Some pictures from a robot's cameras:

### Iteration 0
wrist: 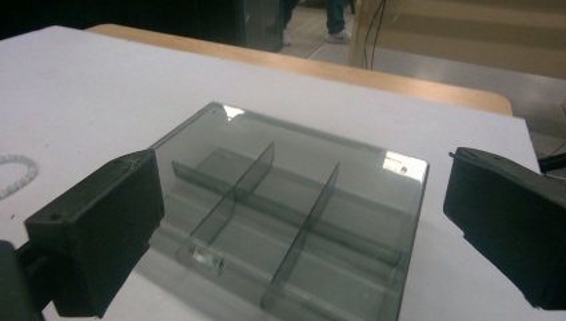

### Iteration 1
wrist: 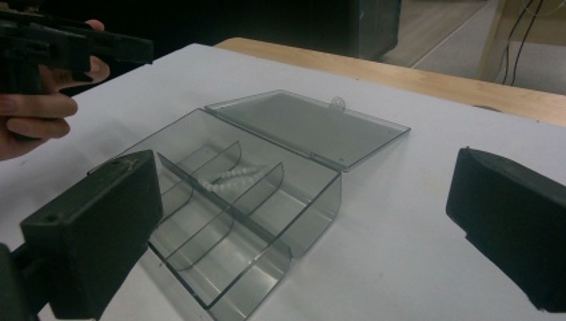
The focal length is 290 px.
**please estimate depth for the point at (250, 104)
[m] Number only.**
0.381

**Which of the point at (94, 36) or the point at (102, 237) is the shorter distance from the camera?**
point at (102, 237)

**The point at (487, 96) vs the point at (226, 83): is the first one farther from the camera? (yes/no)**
no

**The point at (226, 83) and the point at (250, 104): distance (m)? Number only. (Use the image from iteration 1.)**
0.095

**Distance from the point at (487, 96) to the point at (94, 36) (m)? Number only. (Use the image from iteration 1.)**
0.445

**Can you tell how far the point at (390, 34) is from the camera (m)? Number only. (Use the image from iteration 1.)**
1.860

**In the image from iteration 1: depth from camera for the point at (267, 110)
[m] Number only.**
0.362

